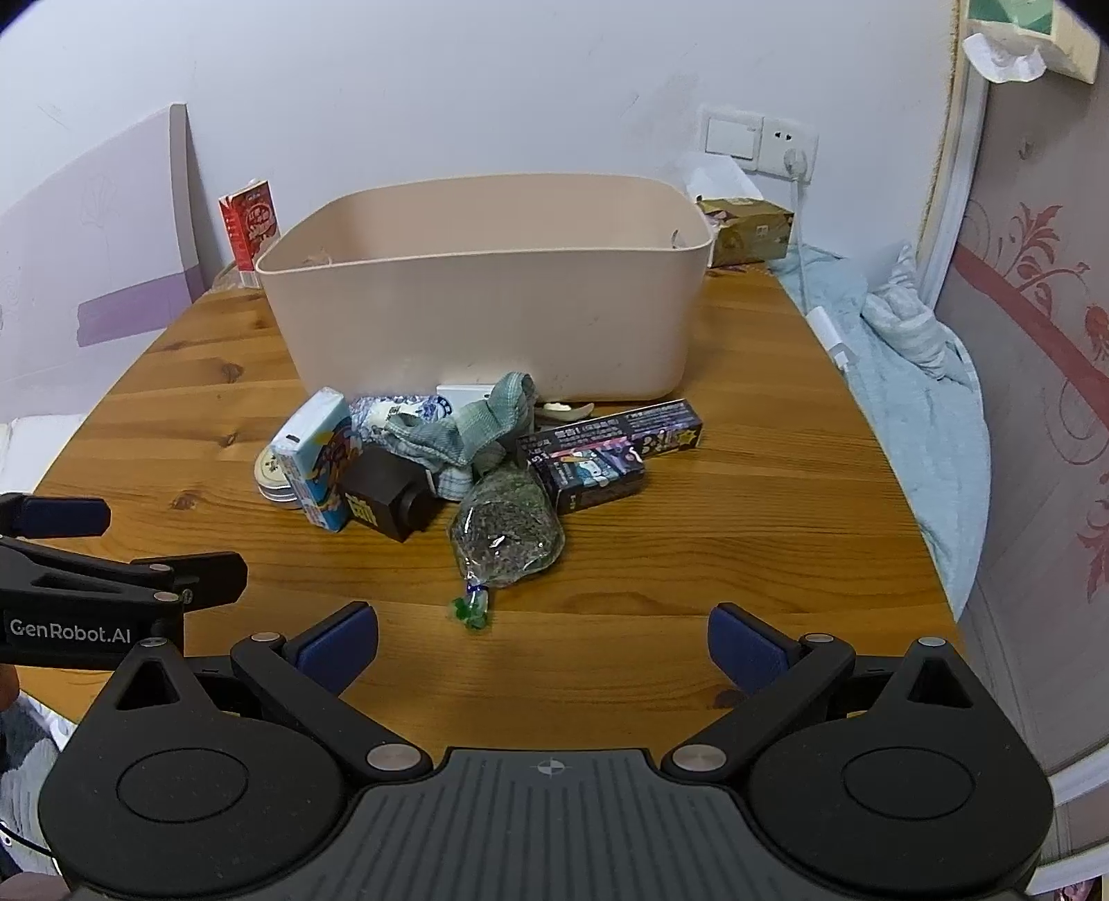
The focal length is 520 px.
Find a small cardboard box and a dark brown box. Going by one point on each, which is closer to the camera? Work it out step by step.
Small cardboard box: pixel (749, 229), depth: about 49.6 cm
Dark brown box: pixel (389, 500), depth: about 25.1 cm
Comparison: 25.1 < 49.6
Closer to the camera: dark brown box
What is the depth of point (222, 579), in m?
0.152
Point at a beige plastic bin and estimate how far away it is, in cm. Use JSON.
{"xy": [486, 312], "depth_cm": 27.8}
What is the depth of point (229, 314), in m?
0.493
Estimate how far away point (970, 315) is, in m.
0.540
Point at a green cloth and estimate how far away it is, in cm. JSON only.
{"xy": [472, 430], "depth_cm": 24.5}
